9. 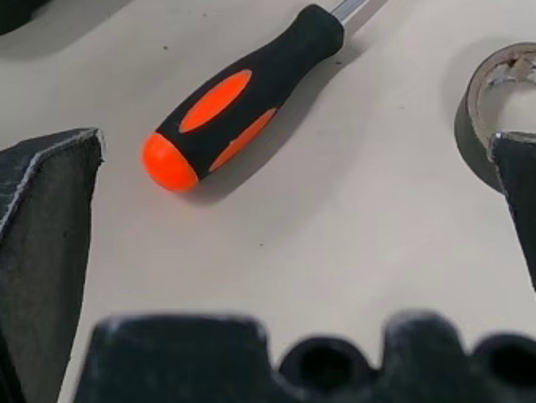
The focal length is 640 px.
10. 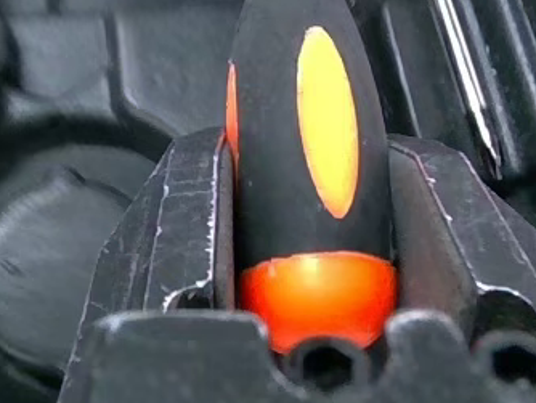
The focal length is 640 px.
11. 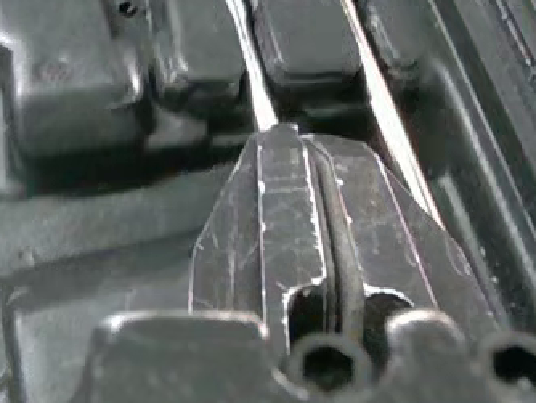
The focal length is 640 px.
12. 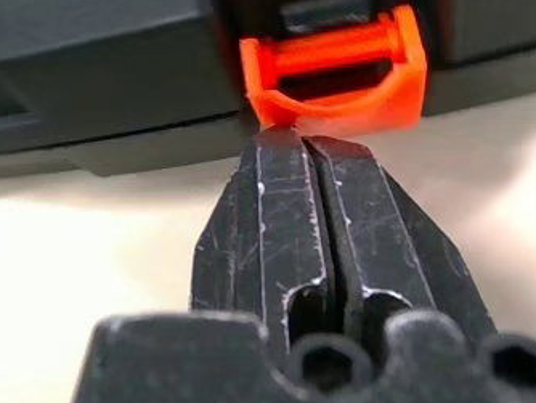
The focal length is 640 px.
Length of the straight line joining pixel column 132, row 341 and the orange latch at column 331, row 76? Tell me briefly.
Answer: Somewhere around 61 mm.
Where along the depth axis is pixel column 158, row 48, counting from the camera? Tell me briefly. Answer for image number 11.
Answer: Roughly 112 mm.
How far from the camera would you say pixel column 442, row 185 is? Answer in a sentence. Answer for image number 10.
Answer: It's roughly 79 mm from the lens.
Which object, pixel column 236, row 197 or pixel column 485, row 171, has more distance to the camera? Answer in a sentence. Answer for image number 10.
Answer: Pixel column 485, row 171 is deeper.
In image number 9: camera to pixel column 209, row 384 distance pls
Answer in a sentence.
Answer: The camera is 50 mm from pixel column 209, row 384.
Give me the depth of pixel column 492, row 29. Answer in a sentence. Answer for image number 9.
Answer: I'd estimate 230 mm.
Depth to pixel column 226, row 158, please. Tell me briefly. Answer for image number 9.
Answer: Roughly 207 mm.
